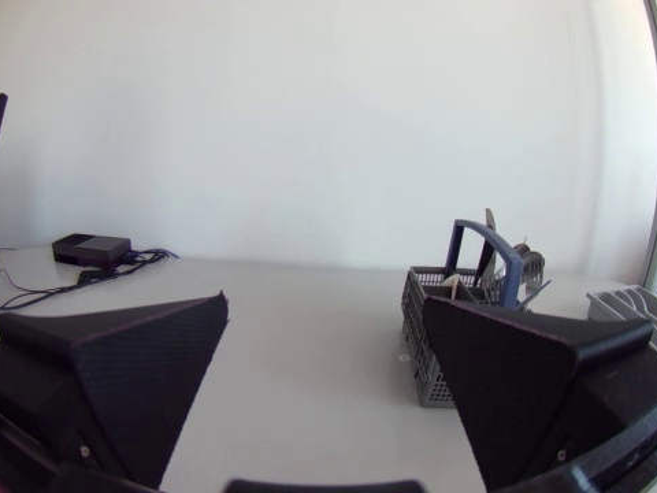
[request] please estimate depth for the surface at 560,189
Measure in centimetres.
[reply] 77.5 cm
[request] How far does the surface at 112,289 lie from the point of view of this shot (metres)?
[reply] 0.566 m
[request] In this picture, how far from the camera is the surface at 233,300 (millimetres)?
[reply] 603 mm
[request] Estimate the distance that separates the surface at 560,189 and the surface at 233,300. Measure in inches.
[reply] 38.9 in
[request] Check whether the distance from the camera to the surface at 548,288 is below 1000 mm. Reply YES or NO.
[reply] YES
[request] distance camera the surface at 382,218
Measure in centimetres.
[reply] 78.8 cm
